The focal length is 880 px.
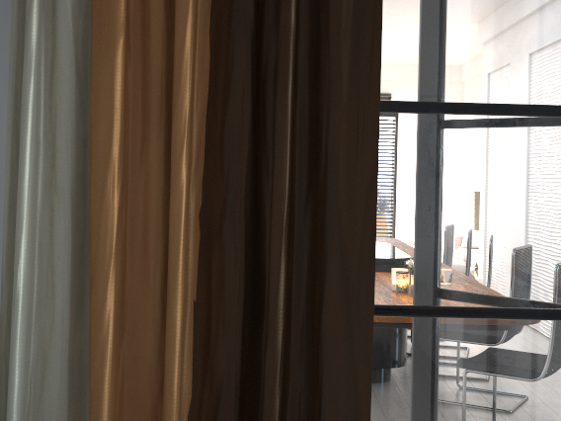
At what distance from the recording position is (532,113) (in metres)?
2.20

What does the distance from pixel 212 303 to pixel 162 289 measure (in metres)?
0.11

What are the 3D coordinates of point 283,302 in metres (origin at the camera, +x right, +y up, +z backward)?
(0.01, -0.19, -1.84)

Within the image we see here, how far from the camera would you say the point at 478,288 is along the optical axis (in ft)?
7.28

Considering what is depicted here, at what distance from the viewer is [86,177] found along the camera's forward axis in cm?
194

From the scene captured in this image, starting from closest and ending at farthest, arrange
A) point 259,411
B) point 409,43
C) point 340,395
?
point 340,395 < point 259,411 < point 409,43

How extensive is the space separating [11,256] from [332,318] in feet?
2.35

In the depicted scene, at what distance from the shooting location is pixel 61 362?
75.5 inches

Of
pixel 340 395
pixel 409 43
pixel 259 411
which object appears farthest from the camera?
pixel 409 43

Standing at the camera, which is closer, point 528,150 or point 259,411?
point 259,411

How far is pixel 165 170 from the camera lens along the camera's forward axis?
1900 mm

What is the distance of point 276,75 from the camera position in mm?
1835

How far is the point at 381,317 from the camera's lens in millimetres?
2221

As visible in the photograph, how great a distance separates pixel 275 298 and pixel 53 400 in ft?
1.76

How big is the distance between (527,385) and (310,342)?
680mm

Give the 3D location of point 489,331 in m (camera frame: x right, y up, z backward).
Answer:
(0.53, -0.30, -2.22)

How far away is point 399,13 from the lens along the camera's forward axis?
219 centimetres

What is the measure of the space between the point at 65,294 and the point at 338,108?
2.34 ft

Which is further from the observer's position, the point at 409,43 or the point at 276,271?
the point at 409,43

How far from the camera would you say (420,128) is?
7.23 ft

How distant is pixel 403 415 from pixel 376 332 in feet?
0.72

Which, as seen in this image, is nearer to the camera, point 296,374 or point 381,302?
point 296,374

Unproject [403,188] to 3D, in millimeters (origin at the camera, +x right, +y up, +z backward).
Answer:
(310, 56, -2208)
